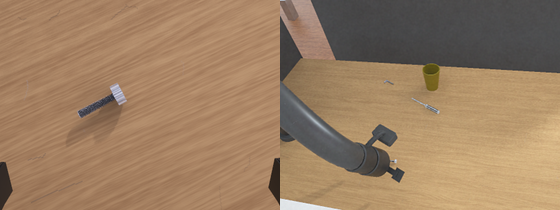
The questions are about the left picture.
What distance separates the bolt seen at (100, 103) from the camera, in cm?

14.7 centimetres.

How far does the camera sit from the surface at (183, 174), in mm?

155 millimetres.

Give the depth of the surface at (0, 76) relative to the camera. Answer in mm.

154 millimetres.

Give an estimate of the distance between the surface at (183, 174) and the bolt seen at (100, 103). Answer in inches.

2.5 inches.

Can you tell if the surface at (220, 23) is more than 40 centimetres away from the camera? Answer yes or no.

No.

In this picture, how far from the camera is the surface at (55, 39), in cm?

15.6 centimetres.

